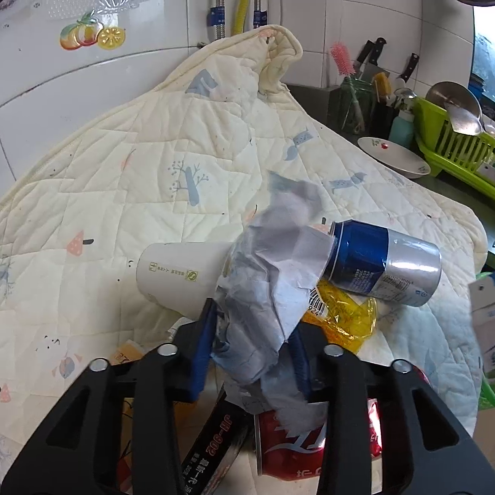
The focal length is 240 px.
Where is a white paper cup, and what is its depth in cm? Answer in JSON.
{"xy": [177, 271], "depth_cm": 16.5}
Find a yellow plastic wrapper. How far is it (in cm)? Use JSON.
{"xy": [344, 315], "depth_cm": 16.3}
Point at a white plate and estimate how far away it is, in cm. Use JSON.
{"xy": [393, 157], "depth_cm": 45.6}
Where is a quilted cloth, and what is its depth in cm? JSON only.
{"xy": [96, 190], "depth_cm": 22.2}
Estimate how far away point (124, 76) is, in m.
0.222
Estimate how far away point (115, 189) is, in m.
0.235
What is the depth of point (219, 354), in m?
0.098
